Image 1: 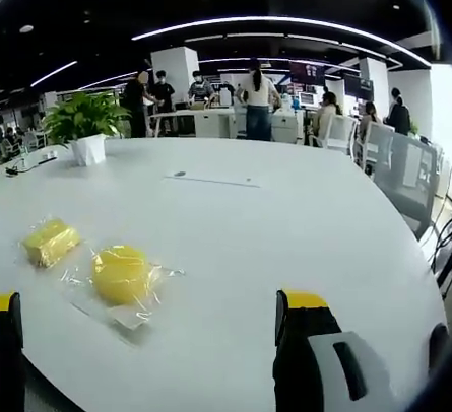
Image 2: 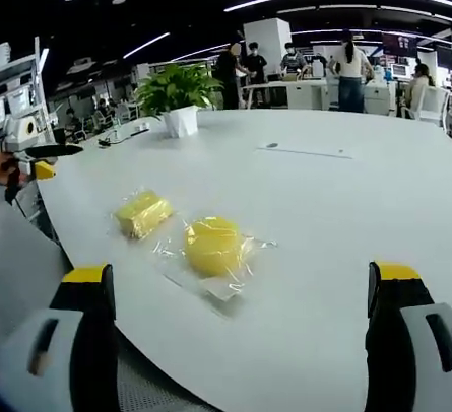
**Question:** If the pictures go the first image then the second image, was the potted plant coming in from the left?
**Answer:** yes

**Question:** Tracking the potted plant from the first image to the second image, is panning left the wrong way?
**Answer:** yes

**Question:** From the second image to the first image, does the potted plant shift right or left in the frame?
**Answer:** left

